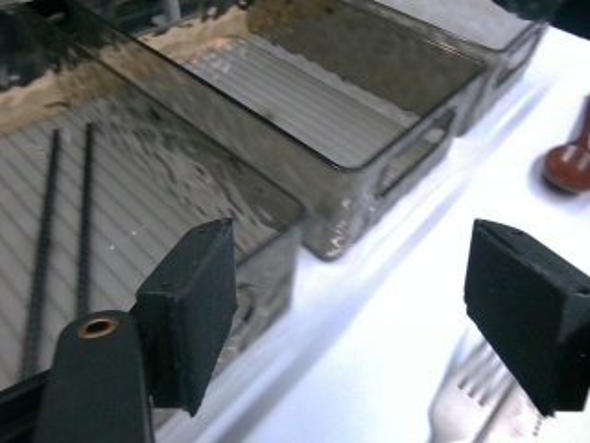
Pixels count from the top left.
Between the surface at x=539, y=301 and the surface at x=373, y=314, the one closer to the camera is the surface at x=539, y=301.
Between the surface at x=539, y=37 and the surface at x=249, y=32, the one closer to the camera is the surface at x=539, y=37.
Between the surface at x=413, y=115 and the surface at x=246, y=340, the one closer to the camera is the surface at x=246, y=340.
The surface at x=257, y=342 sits 0.210 meters from the camera.
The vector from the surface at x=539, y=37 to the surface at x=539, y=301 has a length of 0.364 meters.
